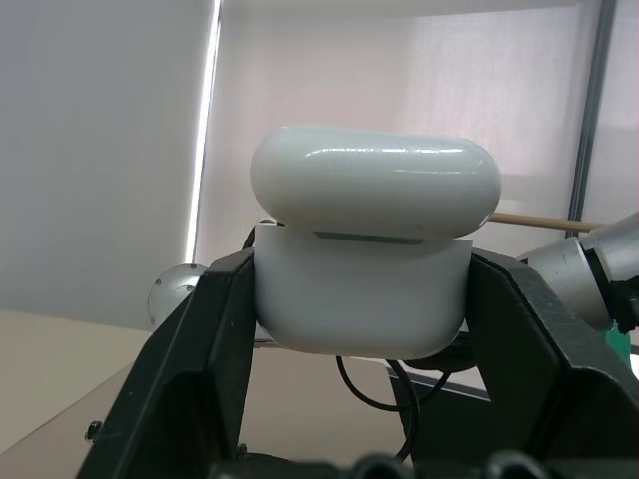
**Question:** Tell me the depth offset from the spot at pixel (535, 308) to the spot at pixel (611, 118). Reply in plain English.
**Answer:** 82.9 cm more distance.

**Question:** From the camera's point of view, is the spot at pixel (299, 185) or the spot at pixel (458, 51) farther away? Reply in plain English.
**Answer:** The spot at pixel (458, 51) is the more distant one.

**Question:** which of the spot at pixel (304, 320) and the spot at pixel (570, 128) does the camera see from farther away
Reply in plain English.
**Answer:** The spot at pixel (570, 128) is further away.

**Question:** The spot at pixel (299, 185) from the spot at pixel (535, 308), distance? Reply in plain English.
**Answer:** Approximately 4.7 cm.

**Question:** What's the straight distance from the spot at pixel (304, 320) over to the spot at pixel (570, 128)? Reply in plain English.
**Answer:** Just about 105.8 cm.

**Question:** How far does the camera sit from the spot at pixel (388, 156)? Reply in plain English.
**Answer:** I'd estimate 7.4 cm.

